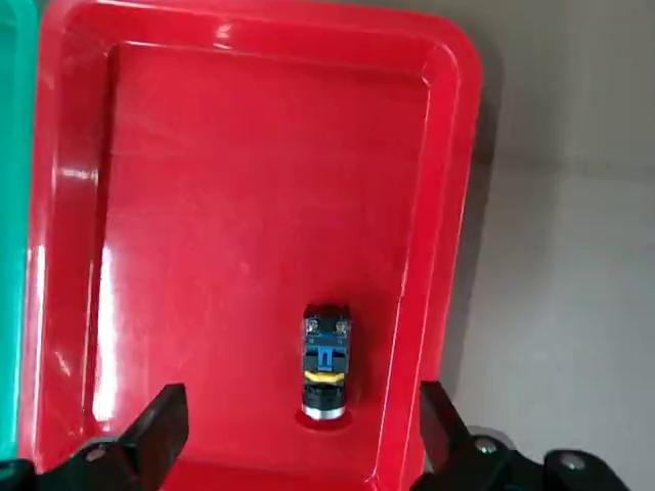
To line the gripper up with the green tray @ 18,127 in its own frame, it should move 18 centimetres left and 12 centimetres up.
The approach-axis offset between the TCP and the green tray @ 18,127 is 10 centimetres.
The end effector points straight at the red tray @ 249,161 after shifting 5 centimetres left and 10 centimetres up.
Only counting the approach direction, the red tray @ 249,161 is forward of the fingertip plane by 12 centimetres.
